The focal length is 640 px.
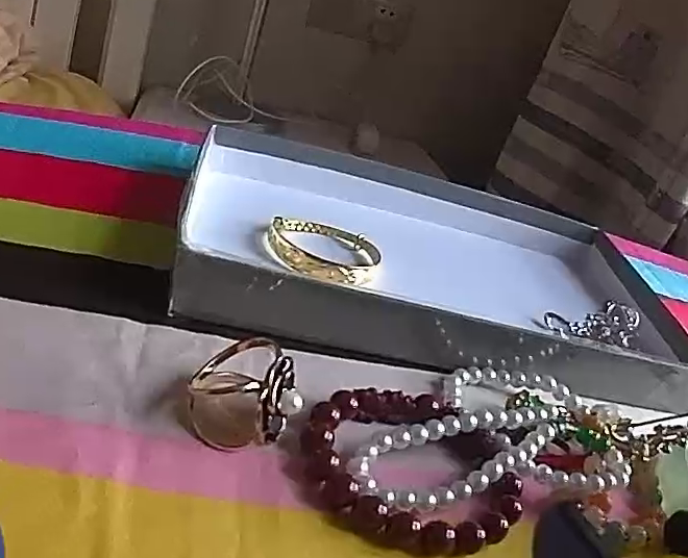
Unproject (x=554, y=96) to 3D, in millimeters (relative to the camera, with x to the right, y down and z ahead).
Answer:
(321, -278, 916)

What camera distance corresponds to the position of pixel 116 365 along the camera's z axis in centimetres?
22.7

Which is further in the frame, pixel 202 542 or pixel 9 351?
pixel 9 351

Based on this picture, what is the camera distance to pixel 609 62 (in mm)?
853

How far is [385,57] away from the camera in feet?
3.67

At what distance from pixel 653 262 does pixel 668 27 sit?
473 millimetres

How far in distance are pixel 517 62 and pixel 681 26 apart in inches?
15.48

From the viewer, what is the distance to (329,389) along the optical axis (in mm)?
254

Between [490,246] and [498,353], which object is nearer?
[498,353]

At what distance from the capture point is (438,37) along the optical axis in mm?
1114

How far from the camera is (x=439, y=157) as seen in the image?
1236 millimetres

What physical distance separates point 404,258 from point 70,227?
0.612 feet

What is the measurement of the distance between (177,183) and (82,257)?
110 mm

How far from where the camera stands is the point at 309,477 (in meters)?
0.21

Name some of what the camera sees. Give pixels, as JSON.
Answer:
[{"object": "dark red bead bracelet", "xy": [408, 481]}]

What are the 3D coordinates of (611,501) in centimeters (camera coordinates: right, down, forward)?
(11.5, 9.0, 24.4)

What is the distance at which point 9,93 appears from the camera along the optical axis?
82.1cm

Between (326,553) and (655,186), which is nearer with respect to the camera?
(326,553)
